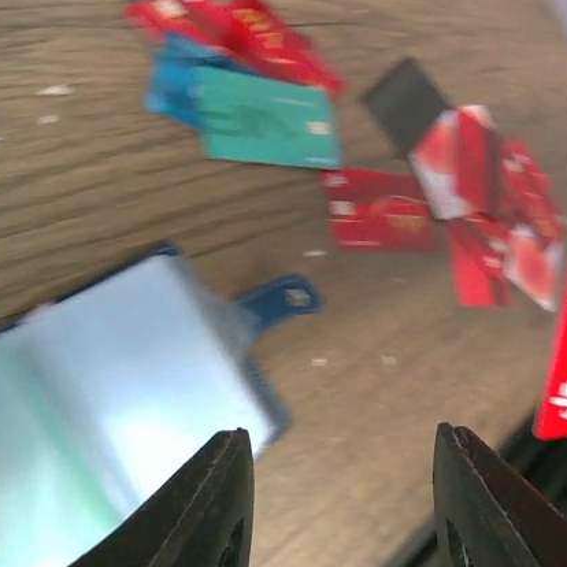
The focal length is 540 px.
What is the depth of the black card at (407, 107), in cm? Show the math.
True span ≈ 5.0 cm
Edges: (383, 76), (426, 131)
Span in the image = √((426 − 383)² + (131 − 76)²) = 70 px
Depth = focal length × true span ÷ span in the image = 540 × 5.0 ÷ 70 = 38.6 cm
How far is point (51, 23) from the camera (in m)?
0.25
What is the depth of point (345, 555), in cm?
25.5
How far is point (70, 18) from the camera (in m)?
0.26
